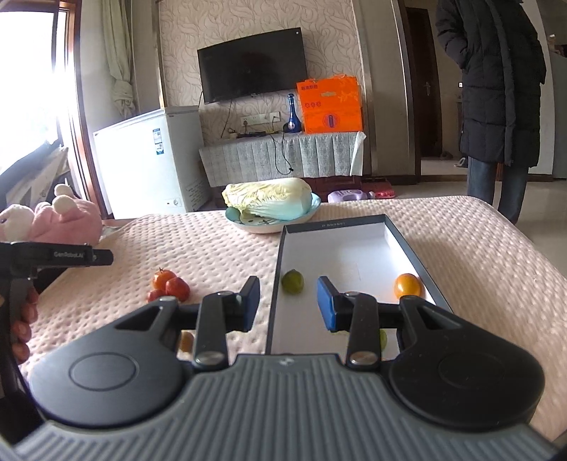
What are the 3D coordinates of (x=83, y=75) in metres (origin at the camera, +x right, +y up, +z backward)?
(-1.878, 1.309, -1.584)

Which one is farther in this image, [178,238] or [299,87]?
[299,87]

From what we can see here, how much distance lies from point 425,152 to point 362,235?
319.2 cm

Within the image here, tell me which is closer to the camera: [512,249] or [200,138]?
[512,249]

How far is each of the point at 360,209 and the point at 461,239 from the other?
0.23 metres

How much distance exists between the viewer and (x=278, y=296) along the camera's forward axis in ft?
0.99

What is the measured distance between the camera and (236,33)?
1.85 m

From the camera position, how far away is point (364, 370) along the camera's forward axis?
0.05 m

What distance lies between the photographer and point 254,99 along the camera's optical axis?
210.2 cm

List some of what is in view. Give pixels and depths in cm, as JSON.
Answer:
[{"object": "green fruit", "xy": [292, 281], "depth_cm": 32.3}, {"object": "box", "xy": [340, 248], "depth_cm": 41.7}, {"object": "orange fruit", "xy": [408, 285], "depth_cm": 26.8}]

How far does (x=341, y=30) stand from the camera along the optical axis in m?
1.74

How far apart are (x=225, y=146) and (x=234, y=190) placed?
144.2 centimetres

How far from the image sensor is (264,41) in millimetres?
1799

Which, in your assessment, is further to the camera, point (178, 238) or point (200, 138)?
point (200, 138)

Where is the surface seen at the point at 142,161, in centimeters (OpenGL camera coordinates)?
(-112.4, 43.5, -177.5)

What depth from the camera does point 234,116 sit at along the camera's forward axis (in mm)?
2191

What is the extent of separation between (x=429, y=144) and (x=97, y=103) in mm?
3836

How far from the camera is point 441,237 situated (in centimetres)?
40.3
